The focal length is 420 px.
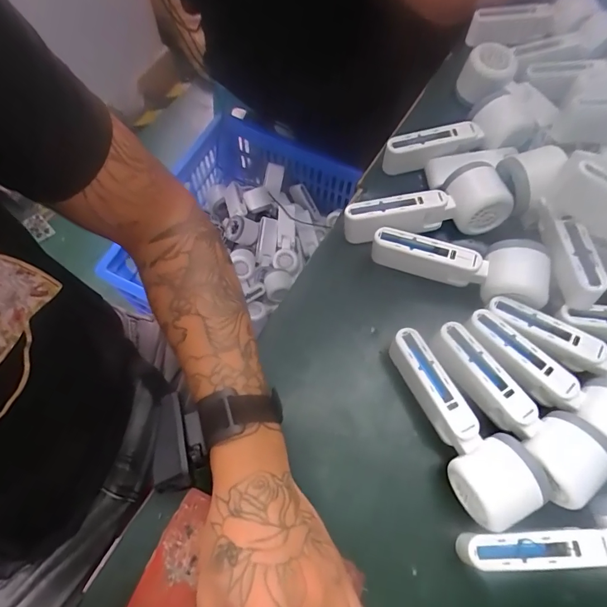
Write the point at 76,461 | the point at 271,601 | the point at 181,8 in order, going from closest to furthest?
the point at 271,601
the point at 76,461
the point at 181,8

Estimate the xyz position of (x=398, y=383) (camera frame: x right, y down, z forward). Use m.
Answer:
(0.088, 0.074, 0.383)

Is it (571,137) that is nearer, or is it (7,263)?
(7,263)

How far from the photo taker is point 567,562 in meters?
0.296

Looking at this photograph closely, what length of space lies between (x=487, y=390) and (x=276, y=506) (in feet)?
0.638

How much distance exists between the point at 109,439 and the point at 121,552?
0.444ft

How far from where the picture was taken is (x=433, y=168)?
45.6 cm

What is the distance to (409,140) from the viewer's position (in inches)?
17.34

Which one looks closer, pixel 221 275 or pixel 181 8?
pixel 221 275

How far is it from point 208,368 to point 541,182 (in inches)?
14.06

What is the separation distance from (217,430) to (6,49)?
0.257 meters

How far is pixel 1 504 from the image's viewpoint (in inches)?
15.31

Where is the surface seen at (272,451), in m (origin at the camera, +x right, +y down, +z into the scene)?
(-0.023, 0.109, 0.307)

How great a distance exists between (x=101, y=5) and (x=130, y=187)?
3.843ft

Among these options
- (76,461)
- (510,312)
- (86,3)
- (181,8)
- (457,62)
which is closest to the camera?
(510,312)

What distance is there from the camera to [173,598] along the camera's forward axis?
0.285 metres

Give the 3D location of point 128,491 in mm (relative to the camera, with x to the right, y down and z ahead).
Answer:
(-194, 209, 463)

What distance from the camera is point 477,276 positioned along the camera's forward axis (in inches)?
15.42

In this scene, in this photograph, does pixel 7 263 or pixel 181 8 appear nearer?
pixel 7 263

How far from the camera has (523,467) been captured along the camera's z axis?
0.315m

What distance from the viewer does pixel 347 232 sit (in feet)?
1.404

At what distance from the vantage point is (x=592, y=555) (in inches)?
11.66

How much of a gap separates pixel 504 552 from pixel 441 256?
0.239 metres
